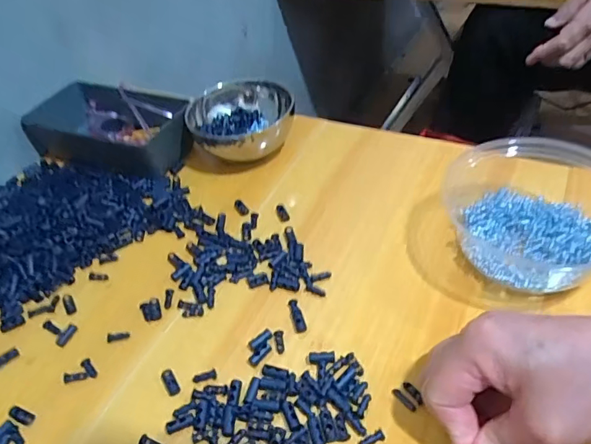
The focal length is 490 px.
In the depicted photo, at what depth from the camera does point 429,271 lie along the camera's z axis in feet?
1.29

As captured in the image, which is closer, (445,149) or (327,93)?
(445,149)

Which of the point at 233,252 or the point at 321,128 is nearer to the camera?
the point at 233,252

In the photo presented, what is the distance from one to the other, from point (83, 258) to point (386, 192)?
28.3cm

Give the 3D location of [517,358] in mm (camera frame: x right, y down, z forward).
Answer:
(111, 68, 246)

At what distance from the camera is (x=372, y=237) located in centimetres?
42.3

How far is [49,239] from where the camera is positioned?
44.9cm

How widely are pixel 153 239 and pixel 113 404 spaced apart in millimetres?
158

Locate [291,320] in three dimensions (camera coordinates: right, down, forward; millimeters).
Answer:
(-3, 74, 373)

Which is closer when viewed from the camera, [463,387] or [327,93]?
[463,387]

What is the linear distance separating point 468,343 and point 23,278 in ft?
1.20

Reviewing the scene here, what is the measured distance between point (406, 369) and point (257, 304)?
12.4 cm

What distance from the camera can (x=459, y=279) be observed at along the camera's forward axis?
1.260 feet

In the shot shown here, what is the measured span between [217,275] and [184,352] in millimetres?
72

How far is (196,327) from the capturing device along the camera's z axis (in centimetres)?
38.2

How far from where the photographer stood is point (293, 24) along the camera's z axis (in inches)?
52.63

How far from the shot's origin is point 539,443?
9.34 inches

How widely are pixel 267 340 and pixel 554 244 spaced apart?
0.765 ft

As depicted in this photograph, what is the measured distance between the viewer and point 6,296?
1.377 feet

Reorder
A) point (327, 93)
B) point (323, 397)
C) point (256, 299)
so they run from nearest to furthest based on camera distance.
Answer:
1. point (323, 397)
2. point (256, 299)
3. point (327, 93)

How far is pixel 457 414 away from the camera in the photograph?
0.887ft

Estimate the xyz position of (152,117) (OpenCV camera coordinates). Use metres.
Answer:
(-0.154, -0.112, 0.528)

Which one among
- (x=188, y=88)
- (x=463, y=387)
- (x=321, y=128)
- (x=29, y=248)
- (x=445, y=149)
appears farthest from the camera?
(x=188, y=88)
